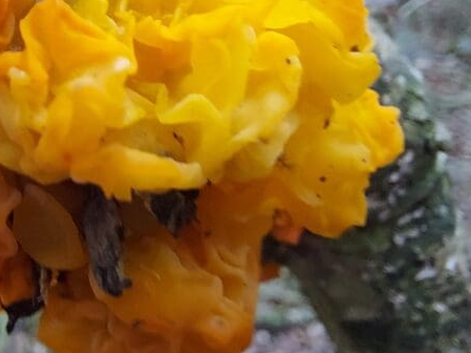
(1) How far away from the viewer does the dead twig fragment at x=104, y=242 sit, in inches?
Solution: Depth: 5.0 in.
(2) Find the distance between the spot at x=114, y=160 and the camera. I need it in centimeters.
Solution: Looks like 11.5 cm.
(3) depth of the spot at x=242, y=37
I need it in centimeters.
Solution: Roughly 12.0 cm from the viewpoint.
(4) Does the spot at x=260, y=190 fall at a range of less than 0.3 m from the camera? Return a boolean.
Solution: true
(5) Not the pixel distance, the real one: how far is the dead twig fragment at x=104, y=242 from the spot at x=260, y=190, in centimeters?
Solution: Close to 2.0 cm.
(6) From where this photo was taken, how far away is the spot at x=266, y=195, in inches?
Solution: It's 5.2 in away.
